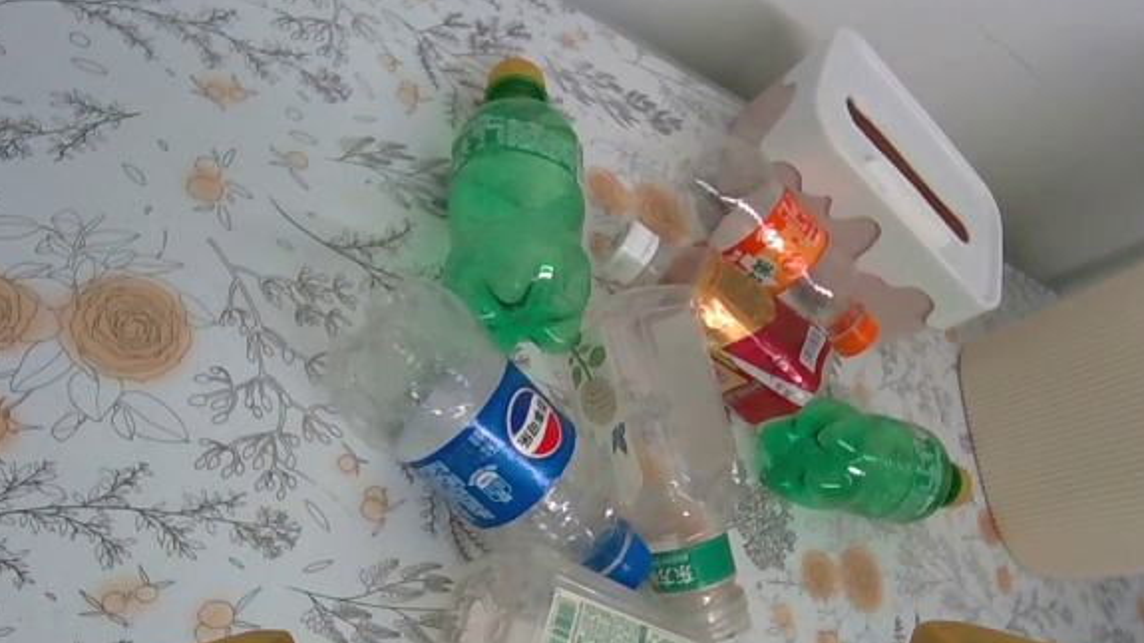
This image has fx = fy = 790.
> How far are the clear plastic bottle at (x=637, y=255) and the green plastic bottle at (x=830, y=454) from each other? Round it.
15 centimetres
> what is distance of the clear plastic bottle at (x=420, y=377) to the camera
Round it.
27 centimetres
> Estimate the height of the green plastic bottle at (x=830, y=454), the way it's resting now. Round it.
6 centimetres
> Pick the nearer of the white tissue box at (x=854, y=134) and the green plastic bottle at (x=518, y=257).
the green plastic bottle
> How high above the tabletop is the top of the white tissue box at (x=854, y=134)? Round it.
9 centimetres
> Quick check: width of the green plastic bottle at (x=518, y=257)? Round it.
6 centimetres
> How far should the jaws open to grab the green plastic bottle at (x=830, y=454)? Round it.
5 centimetres
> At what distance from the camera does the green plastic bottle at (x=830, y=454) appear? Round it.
42 centimetres
